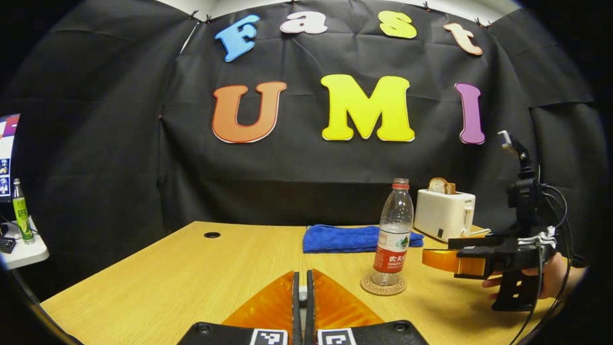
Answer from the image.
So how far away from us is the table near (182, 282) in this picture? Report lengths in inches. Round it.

11 inches

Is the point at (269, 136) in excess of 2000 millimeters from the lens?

No

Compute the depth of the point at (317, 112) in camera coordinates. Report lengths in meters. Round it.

0.74 meters

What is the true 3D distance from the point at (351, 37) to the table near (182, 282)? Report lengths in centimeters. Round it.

111 centimeters

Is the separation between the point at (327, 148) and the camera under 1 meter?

Yes

